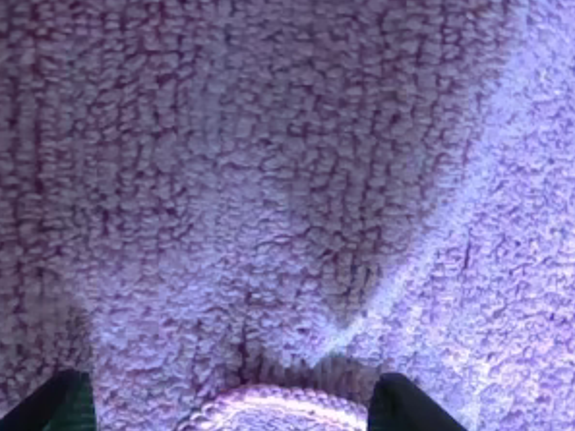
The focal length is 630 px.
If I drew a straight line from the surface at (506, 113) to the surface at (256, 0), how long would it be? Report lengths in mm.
53

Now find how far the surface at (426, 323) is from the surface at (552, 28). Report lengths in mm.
60

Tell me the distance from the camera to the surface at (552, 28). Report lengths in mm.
114

